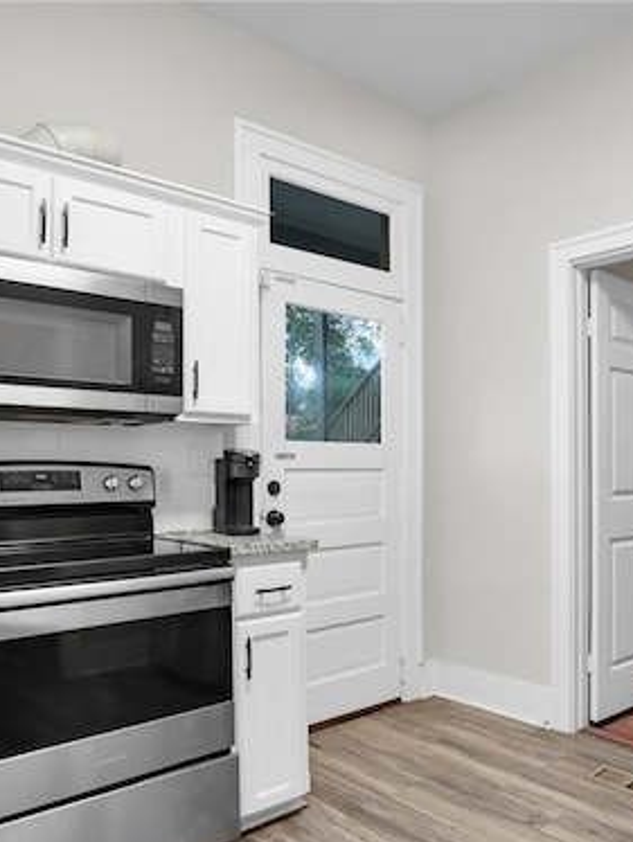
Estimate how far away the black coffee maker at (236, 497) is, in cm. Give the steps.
Opposite edges: (236, 449), (235, 535)
True span ~ 32.0 cm
Apparent span = sqrt((236 - 235)**2 + (535 - 449)**2) = 86 px
Focal length ~ 720 px
Depth = focal length * true span / apparent span = 720 * 32.0 / 86 = 267.9 cm
